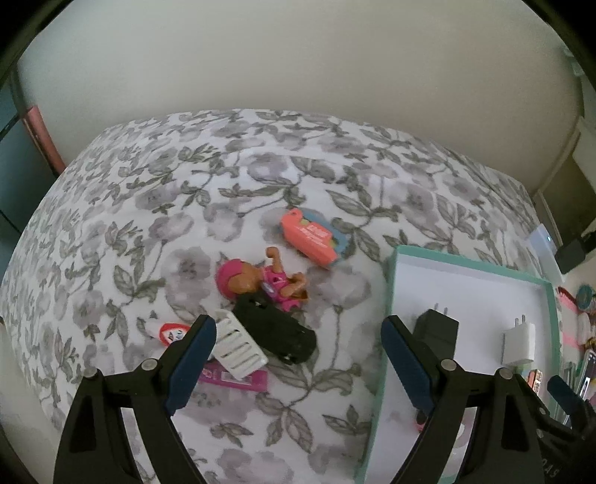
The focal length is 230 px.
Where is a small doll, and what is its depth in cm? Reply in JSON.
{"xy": [237, 276], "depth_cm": 18.4}
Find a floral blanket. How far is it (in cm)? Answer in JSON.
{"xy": [121, 251], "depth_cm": 24.1}
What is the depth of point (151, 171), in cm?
32.1
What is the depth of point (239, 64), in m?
0.349
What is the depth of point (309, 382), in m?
0.175
